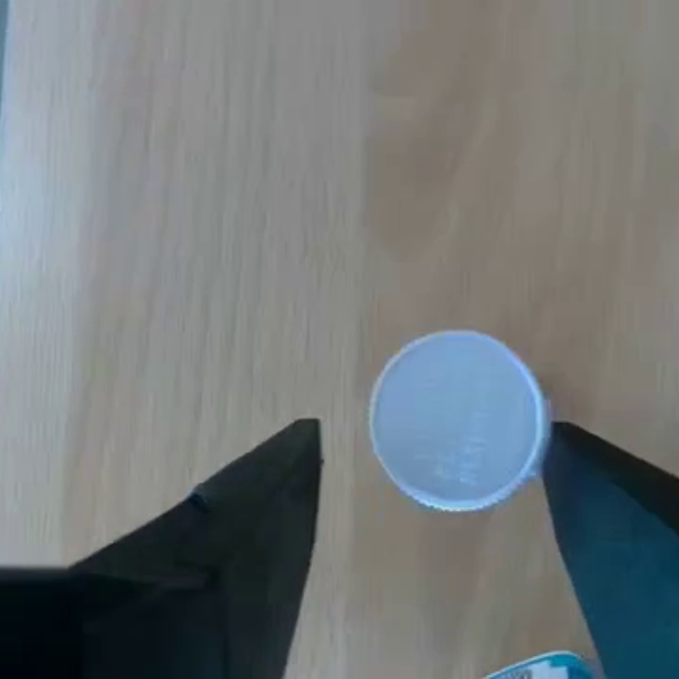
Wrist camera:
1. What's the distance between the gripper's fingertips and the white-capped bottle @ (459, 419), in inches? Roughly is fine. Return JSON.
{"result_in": 1}
